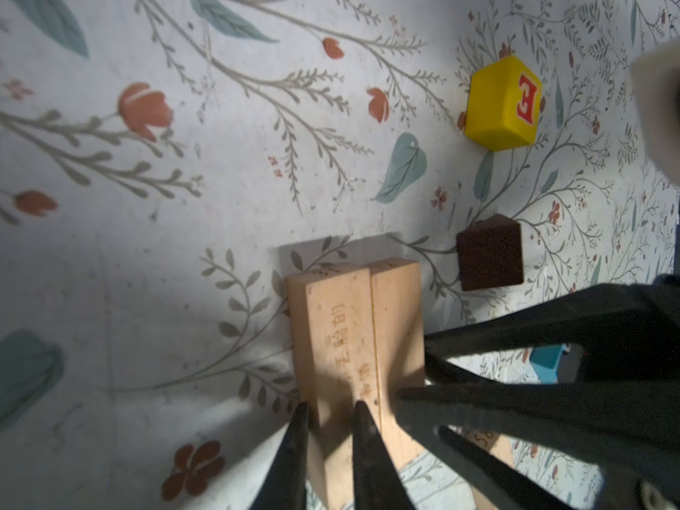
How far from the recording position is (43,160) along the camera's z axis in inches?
2.37

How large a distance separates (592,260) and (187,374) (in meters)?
0.316

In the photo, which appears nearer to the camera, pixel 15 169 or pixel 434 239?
pixel 15 169

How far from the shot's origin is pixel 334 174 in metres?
0.102

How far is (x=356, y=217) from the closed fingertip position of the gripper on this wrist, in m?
0.067

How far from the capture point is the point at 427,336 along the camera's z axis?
5.00 inches

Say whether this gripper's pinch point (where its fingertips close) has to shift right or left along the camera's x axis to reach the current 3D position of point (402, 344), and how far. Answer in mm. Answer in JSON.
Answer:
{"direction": "right", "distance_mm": 27}

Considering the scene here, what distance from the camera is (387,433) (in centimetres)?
10.7

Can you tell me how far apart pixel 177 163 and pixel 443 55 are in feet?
0.393

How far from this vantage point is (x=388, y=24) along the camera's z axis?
4.33 inches

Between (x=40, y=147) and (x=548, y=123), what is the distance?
244 millimetres

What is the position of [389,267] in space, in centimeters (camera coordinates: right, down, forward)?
(1.8, 0.4, 10.5)

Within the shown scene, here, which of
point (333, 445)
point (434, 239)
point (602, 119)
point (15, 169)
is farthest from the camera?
point (602, 119)

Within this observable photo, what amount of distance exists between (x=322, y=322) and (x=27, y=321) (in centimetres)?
6.9

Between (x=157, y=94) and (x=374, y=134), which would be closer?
(x=157, y=94)

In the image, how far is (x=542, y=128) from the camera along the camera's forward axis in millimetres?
186

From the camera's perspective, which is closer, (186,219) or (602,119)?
(186,219)

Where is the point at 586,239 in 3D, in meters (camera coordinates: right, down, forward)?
(0.203, -0.012, 0.243)

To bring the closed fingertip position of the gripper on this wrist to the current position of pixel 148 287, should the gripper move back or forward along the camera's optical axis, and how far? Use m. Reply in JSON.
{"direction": "back", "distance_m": 0.021}

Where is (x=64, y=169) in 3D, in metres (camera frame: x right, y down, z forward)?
(-0.062, -0.018, 0.062)

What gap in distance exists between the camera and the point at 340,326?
0.300 ft

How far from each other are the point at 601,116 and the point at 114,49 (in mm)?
320

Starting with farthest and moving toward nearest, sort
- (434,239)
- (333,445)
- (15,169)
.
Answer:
(434,239) > (333,445) > (15,169)

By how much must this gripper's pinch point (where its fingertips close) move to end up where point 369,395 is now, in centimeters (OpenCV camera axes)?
(1.4, -0.5, 0.7)

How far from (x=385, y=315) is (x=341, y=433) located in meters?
0.039

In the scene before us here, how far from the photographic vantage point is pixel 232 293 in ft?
0.280

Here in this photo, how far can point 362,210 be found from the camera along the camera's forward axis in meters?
0.110
